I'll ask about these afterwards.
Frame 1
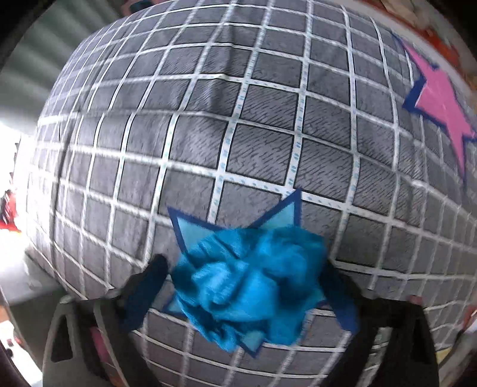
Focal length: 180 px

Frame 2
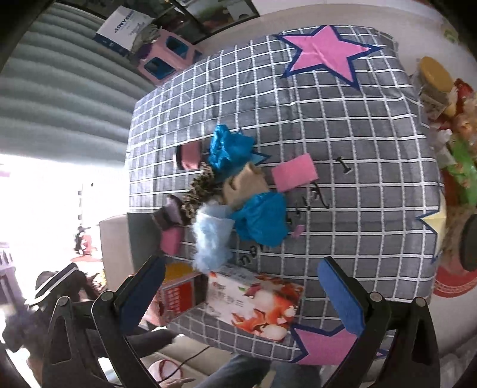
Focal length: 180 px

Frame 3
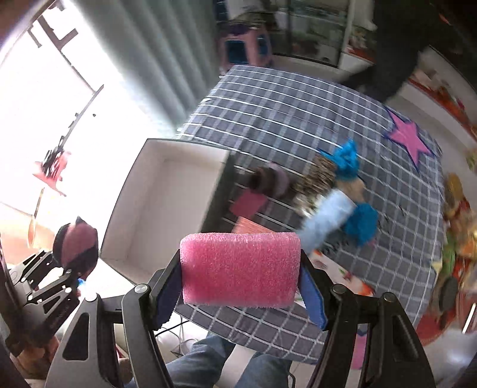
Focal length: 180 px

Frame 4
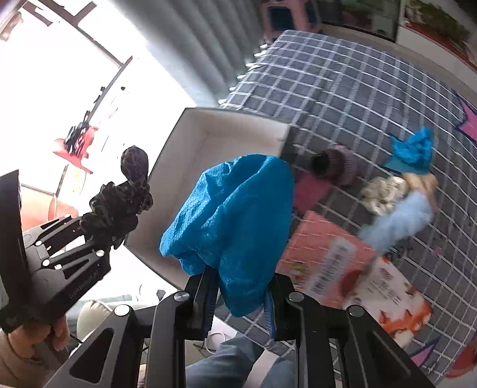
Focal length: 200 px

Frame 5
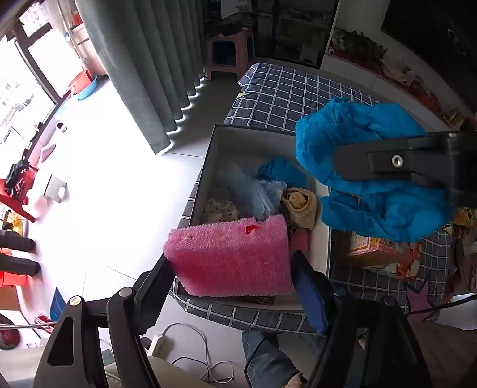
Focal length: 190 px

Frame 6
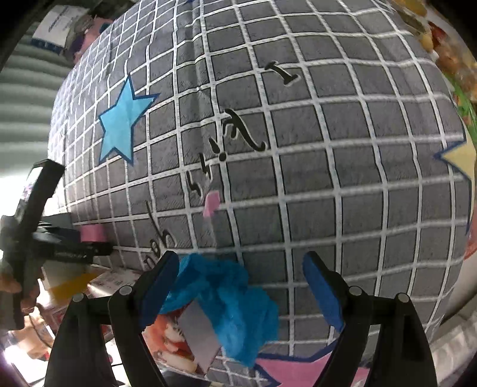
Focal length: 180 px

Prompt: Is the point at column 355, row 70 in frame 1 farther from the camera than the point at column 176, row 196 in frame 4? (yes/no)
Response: no

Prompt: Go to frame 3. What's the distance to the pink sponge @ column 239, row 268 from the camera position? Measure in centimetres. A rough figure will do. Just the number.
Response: 9

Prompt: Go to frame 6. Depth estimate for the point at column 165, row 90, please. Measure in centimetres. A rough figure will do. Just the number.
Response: 16

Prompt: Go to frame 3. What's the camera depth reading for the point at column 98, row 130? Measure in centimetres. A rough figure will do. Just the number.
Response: 142

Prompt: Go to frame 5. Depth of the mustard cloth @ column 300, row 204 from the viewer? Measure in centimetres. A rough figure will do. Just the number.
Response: 29

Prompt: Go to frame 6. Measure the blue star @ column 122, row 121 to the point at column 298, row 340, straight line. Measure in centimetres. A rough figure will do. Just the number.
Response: 33

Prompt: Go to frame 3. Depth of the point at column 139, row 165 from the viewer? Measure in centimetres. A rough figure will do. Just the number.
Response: 35

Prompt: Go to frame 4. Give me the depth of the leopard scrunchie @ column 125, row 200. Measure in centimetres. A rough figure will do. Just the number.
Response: 17

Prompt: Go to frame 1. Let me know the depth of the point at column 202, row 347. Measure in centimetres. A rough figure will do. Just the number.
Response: 12

